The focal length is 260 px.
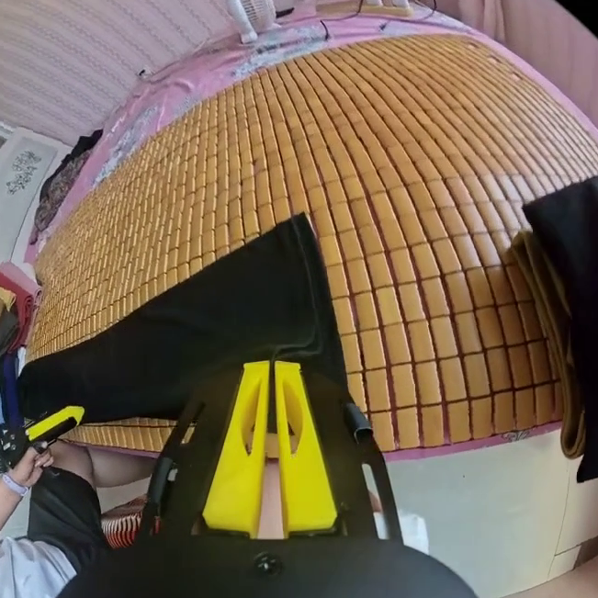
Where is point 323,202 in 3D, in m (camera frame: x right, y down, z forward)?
(0.034, -0.129, 0.341)

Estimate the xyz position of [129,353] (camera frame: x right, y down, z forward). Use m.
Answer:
(-0.292, 0.082, 0.378)

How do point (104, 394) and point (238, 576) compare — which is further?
point (104, 394)

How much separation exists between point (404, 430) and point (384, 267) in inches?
6.80

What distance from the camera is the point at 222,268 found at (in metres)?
0.359

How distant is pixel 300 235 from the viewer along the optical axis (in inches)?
12.99

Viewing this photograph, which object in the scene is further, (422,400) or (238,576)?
(422,400)

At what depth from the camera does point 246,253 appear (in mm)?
351

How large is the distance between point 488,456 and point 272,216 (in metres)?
0.846

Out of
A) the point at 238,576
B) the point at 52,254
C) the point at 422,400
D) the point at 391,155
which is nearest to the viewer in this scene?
the point at 238,576

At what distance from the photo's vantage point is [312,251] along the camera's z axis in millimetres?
318

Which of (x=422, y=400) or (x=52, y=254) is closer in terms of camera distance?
(x=422, y=400)

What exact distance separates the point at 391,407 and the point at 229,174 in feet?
1.470

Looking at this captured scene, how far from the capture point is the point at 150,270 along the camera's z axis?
16.96 inches

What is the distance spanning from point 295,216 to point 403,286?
164 mm

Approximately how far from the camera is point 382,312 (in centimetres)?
27.1

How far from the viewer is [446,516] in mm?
526

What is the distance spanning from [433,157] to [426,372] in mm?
285

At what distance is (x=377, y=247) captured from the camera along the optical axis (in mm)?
297

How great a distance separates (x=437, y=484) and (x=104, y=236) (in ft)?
3.892

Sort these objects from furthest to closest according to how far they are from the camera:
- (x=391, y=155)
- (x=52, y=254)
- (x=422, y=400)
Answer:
(x=52, y=254)
(x=391, y=155)
(x=422, y=400)

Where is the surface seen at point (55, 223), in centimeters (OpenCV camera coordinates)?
(-113.1, -45.2, 88.9)

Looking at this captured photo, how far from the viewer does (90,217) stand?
2.197 feet
